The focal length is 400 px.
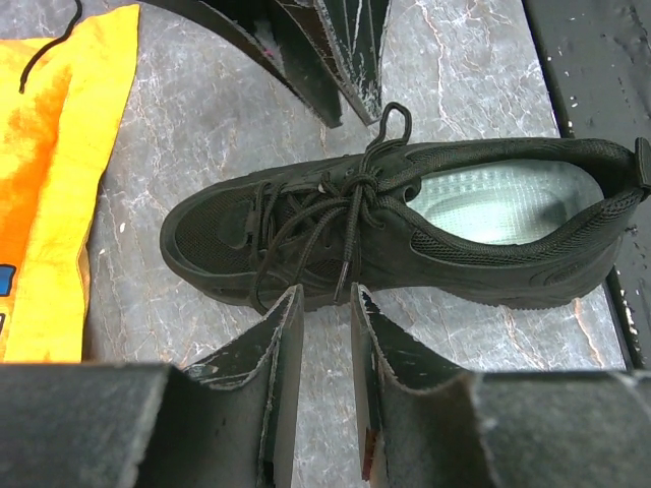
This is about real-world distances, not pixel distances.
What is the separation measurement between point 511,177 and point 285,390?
0.597ft

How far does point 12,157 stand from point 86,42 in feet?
0.453

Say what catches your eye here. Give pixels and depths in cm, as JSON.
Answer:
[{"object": "loose knot", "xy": [356, 187], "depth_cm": 17.9}]

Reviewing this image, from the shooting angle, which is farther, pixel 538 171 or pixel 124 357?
pixel 124 357

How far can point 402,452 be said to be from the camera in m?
0.062

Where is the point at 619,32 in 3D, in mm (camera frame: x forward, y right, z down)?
(275, 201, -149)

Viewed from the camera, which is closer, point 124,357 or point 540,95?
point 540,95

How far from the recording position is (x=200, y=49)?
14.32 inches

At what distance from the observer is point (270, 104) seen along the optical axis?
1.093 feet

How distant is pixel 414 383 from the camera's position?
66 mm

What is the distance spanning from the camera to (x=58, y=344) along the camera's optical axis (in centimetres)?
29.1

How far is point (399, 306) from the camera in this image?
0.898 feet

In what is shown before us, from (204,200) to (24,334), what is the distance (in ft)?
0.568

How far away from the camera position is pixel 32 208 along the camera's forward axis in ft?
1.052

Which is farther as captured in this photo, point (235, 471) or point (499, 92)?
point (499, 92)

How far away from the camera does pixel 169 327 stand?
12.25 inches

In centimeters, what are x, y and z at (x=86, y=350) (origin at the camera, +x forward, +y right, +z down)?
(32.4, -20.1, 8.6)

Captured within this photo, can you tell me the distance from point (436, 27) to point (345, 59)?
0.180 metres
